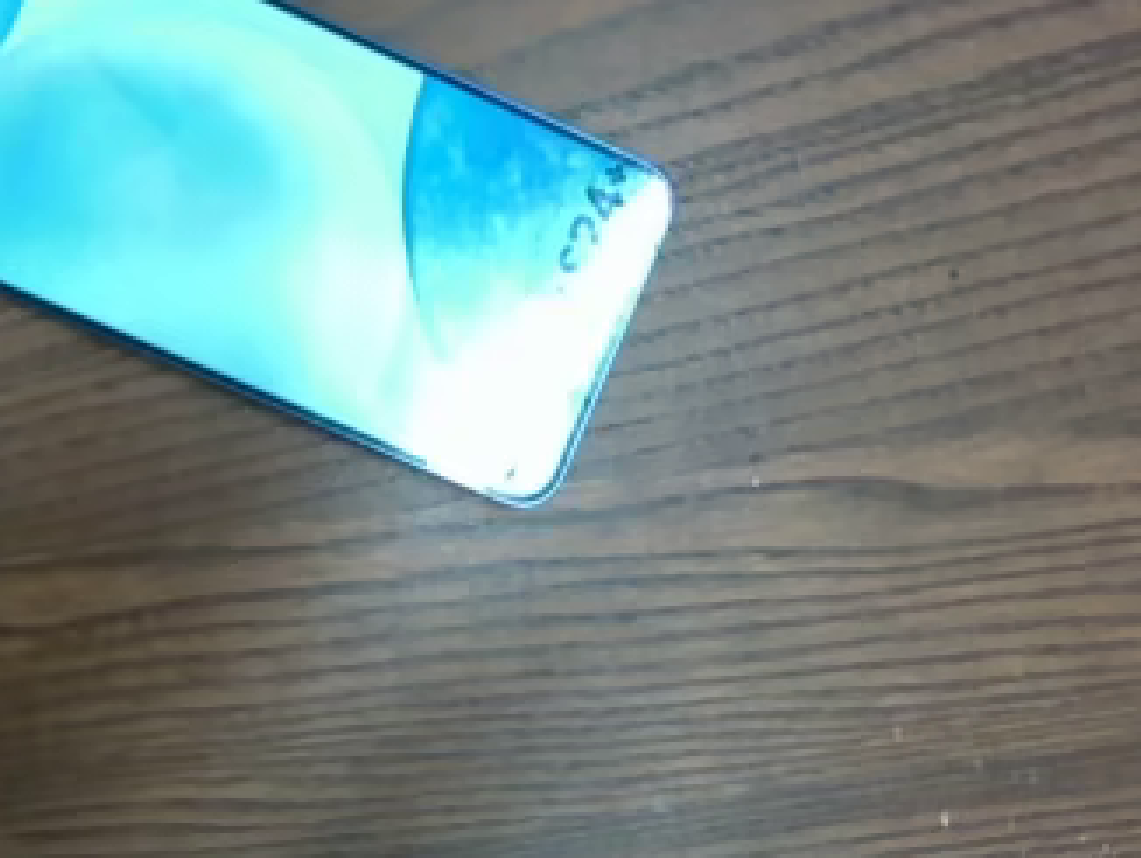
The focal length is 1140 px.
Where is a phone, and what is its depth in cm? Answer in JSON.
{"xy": [369, 243], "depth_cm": 22.9}
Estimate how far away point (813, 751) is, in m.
0.250
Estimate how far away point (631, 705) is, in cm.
24.7
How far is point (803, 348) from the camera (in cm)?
24.5
